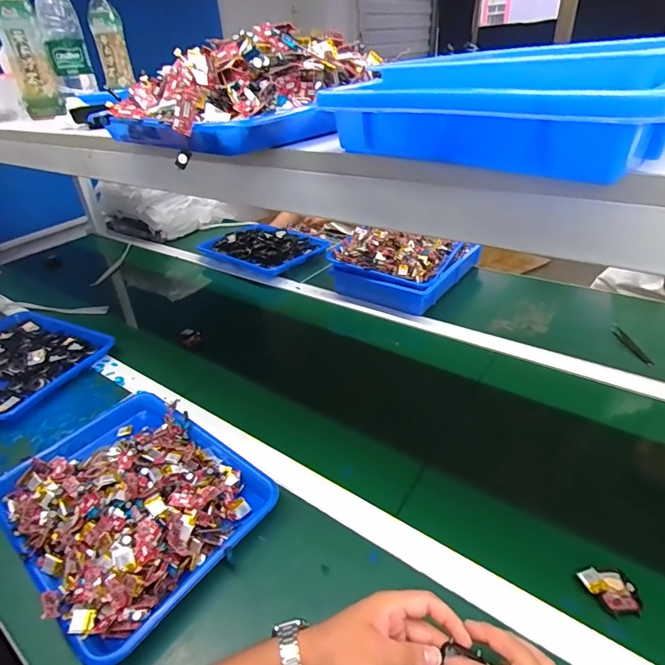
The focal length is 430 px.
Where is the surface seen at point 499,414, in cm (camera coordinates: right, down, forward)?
(44.8, 22.1, 119.7)

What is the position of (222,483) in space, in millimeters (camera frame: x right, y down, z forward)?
(-136, 186, 537)

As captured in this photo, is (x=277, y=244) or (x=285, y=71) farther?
(x=277, y=244)

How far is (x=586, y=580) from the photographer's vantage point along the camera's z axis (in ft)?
1.478

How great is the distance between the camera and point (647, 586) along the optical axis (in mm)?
450

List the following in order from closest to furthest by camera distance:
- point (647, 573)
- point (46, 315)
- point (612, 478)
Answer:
point (647, 573) < point (46, 315) < point (612, 478)

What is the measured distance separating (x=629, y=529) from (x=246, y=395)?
99.9 cm

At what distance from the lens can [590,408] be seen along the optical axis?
1.074m

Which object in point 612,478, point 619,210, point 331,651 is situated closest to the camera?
point 619,210

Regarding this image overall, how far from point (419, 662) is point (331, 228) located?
1.251 m

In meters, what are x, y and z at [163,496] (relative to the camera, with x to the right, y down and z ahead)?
(-0.202, 0.195, 0.514)

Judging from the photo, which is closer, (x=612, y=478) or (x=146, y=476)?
(x=146, y=476)

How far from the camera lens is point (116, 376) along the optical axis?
77.6cm

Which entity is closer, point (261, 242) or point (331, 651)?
point (331, 651)

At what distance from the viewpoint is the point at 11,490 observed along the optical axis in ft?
1.853

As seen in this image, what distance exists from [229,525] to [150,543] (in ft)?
0.297

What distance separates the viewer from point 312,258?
113.0 centimetres

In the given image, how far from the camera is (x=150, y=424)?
0.698 metres

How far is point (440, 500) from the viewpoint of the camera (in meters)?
0.552

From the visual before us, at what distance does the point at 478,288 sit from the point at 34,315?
1.038 meters

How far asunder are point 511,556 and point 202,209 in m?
1.233

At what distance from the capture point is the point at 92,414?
70.0 centimetres

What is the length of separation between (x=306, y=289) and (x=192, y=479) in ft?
1.822
